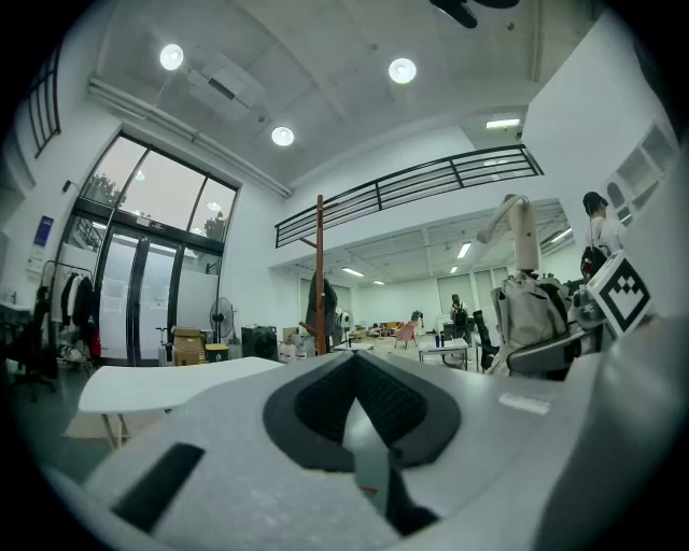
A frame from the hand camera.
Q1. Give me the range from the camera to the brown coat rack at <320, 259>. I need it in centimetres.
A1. The depth is 72.9 cm.

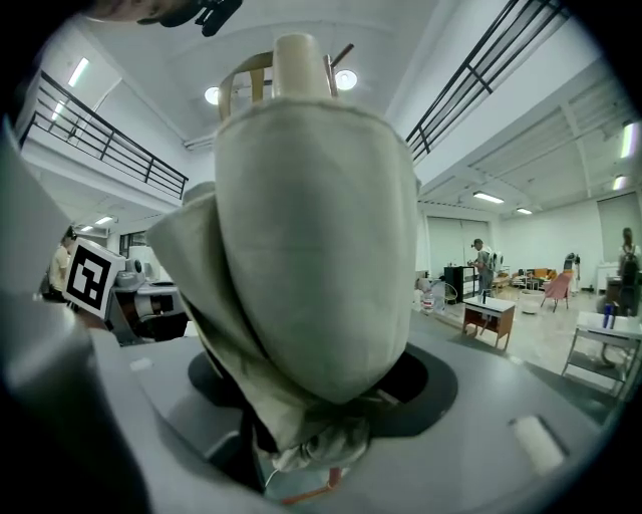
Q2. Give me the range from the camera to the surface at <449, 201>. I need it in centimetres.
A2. The depth is 310.3 cm.

